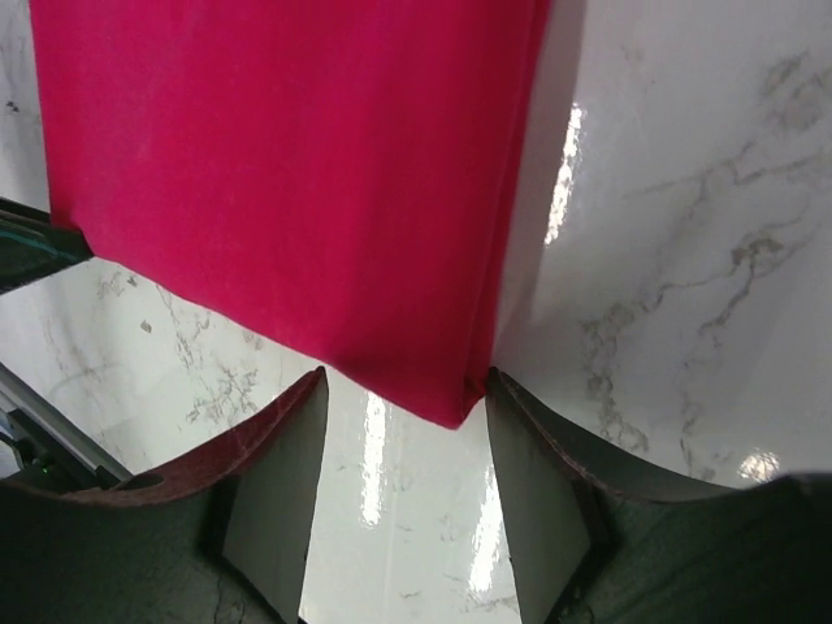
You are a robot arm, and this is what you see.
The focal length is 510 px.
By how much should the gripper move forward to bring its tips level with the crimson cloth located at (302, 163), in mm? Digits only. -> 53
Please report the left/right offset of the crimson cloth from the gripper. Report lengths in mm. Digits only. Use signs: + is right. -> -31
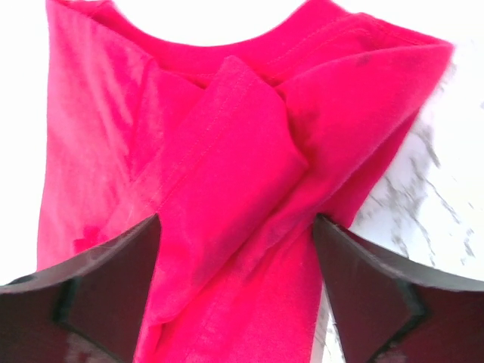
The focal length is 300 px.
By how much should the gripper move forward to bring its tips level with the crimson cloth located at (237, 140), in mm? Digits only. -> 32
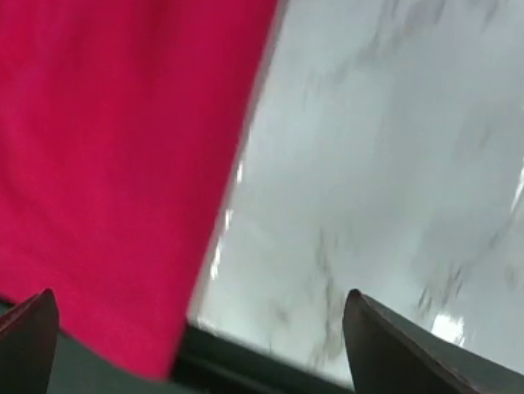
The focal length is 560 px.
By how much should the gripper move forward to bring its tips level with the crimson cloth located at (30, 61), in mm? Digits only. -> 106
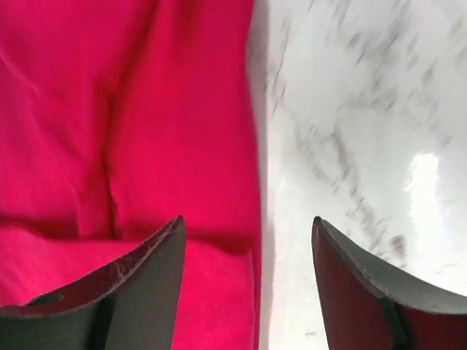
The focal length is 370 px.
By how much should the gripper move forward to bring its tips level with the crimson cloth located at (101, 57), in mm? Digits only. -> 103
